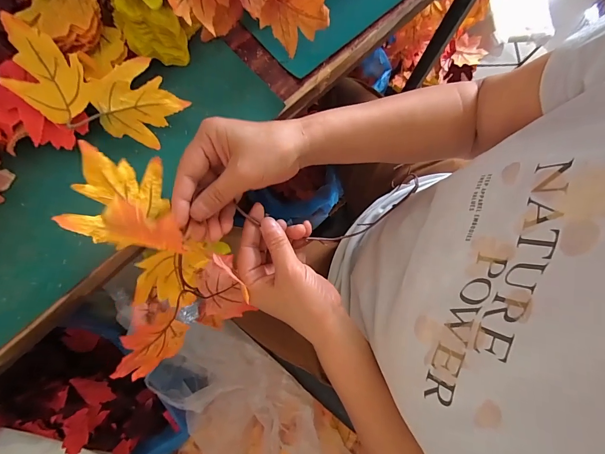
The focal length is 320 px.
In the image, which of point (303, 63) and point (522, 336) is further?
point (303, 63)

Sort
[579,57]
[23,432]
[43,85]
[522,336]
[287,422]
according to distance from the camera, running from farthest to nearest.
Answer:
[23,432]
[287,422]
[43,85]
[579,57]
[522,336]

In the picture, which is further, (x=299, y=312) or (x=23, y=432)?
(x=23, y=432)

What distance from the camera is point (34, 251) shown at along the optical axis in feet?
1.062

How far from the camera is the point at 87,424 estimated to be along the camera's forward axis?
69.0cm

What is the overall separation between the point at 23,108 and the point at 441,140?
43.4 cm

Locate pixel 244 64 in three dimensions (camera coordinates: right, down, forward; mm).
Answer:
(-67, -187, 373)

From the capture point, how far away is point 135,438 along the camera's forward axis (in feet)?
2.323

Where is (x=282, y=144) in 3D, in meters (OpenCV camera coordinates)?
(-0.017, -0.068, 0.267)

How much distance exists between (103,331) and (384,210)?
0.633 metres

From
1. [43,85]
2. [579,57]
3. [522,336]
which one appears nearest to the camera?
[522,336]

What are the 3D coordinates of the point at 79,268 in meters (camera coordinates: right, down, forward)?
(-0.224, 0.042, 0.319)

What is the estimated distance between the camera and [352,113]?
0.995 feet

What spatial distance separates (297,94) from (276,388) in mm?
478

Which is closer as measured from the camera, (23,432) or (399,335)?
(399,335)

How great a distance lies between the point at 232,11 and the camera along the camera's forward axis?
35.6 centimetres

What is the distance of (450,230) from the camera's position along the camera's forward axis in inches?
10.53

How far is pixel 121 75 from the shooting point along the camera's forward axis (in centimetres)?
31.9

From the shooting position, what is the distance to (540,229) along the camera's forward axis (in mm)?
207

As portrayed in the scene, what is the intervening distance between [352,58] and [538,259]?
0.307 meters

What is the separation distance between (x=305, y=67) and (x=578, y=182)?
0.290 m

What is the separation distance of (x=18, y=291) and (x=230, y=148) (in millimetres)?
264

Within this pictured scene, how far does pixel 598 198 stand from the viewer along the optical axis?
0.598ft
